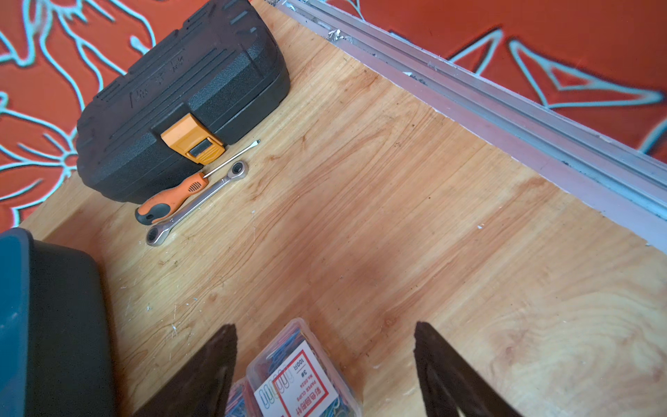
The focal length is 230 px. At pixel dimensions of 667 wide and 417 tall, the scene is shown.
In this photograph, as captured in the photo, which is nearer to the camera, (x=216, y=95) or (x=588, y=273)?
(x=588, y=273)

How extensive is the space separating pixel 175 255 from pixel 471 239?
0.281 metres

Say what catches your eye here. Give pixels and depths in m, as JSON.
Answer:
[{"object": "screwdriver", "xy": [173, 200], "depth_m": 0.257}, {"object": "wrench", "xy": [195, 203], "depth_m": 0.261}]

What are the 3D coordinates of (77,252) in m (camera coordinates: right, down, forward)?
(-0.279, 0.051, 0.260)

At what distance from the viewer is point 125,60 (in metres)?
0.362

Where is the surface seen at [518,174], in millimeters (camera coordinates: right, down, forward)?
(142, -20, 173)

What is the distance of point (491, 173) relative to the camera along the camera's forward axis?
17.9 centimetres

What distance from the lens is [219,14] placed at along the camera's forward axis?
25.6cm

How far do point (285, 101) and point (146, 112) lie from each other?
5.63 inches

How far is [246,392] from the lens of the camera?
0.161 metres

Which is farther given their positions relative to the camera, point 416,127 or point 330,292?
point 416,127

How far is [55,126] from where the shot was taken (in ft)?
1.174

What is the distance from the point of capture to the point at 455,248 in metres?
0.169

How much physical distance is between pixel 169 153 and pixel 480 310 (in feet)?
0.980

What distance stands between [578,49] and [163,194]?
39.8 centimetres

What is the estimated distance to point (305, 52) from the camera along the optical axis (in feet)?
0.963

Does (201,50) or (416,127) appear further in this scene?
(201,50)

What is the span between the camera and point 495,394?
6.3 cm
